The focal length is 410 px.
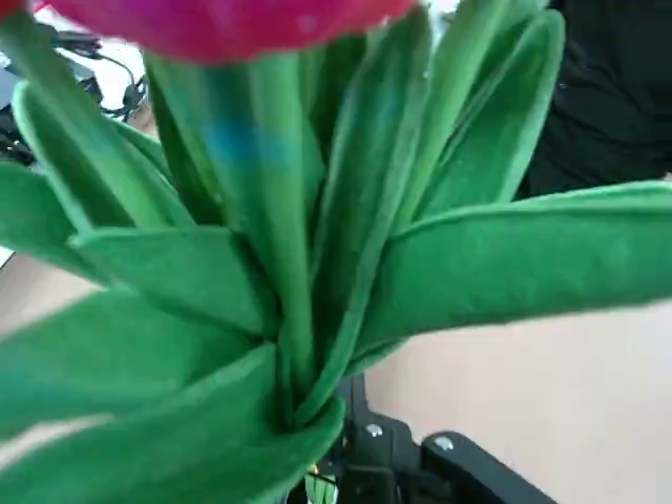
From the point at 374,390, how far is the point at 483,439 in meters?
0.14

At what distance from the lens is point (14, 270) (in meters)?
0.47

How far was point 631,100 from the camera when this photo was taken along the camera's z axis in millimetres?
845

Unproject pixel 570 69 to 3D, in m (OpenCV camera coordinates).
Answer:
(0.522, -0.421, 0.908)

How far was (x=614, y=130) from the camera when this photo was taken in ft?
2.89

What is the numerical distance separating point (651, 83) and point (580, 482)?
77.8 centimetres

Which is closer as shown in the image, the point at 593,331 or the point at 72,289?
the point at 72,289

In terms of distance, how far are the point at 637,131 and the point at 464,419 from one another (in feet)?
2.51

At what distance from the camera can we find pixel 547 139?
0.98 meters

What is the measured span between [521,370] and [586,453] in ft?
0.39

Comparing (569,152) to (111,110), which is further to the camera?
(569,152)

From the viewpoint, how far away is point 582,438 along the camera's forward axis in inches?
19.71

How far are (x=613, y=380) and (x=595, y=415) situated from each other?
62 millimetres

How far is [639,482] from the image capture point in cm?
48.8

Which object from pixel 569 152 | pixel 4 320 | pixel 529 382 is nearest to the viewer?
pixel 4 320

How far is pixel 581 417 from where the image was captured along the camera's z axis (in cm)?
51.3

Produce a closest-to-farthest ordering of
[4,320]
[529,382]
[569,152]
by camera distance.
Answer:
[4,320], [529,382], [569,152]

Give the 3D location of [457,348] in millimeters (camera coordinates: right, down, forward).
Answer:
(153, 119, 525)

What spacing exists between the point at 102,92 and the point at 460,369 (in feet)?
2.08

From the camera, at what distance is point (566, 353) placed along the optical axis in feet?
1.81

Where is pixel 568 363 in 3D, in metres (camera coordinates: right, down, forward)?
(0.310, 0.145, 0.545)

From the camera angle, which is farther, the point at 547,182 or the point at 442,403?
the point at 547,182

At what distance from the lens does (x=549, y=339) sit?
556 millimetres
